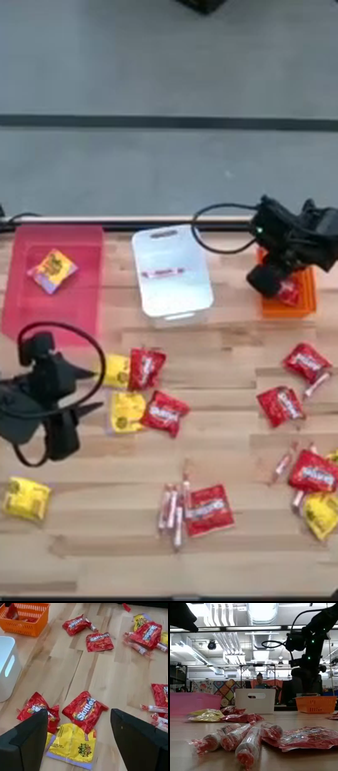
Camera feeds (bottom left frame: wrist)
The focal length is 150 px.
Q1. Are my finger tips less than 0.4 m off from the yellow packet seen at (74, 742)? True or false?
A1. True

